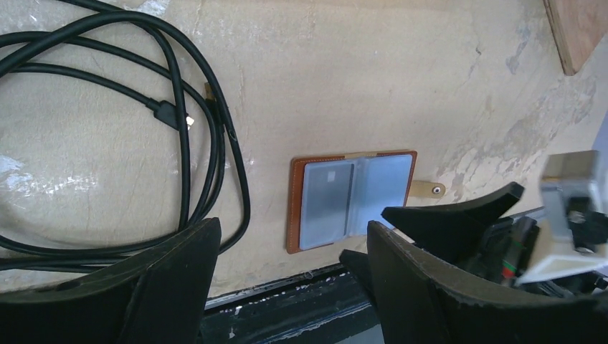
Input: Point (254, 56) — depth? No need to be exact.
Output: It's about 24 cm away.
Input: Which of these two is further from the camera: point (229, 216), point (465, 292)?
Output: That would be point (229, 216).
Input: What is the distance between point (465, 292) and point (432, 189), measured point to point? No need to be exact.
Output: Roughly 36 cm in a straight line.
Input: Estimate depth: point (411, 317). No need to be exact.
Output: The camera is 8 cm from point (411, 317).
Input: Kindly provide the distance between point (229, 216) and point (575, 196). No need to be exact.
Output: That's roughly 24 cm.
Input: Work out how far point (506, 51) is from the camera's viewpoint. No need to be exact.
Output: Roughly 38 cm from the viewpoint.
